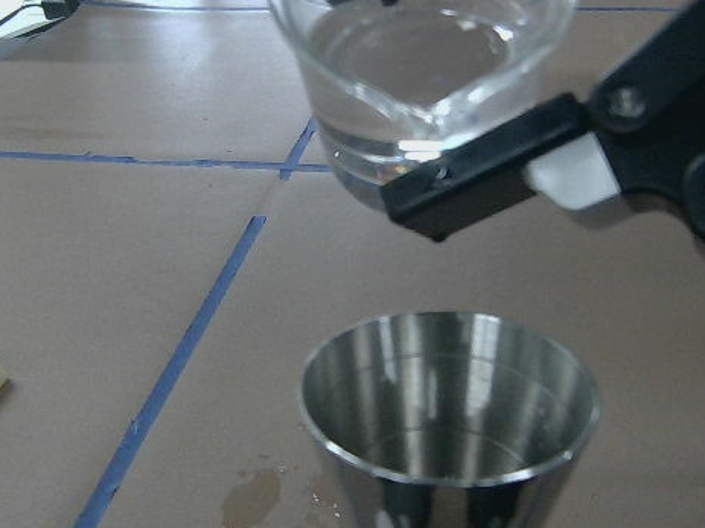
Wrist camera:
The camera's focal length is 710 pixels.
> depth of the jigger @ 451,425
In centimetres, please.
19.4
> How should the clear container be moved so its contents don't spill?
Slowly, keeping it upright
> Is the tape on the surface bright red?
No, the tape is blue.
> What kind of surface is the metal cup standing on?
A brownish surface with strips of tape
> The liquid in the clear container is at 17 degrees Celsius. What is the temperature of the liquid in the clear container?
The liquid is at 17 degrees Celsius.
